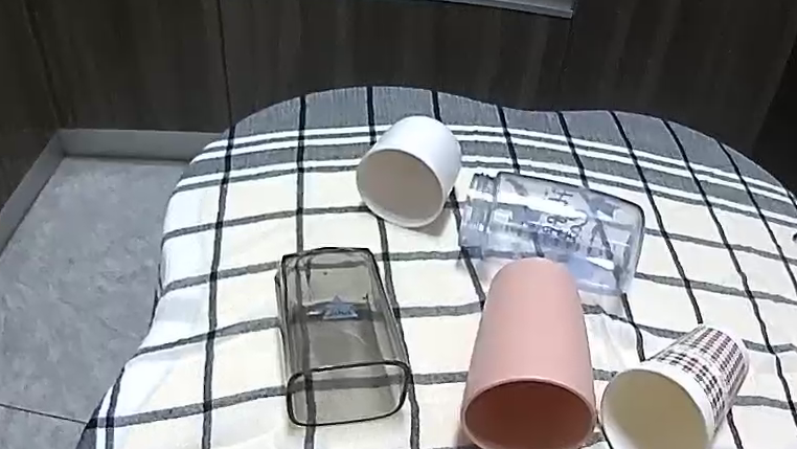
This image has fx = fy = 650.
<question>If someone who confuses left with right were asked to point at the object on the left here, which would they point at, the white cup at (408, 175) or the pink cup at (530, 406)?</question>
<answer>The pink cup.</answer>
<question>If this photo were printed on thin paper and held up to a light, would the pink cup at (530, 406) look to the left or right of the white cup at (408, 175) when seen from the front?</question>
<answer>Right.</answer>
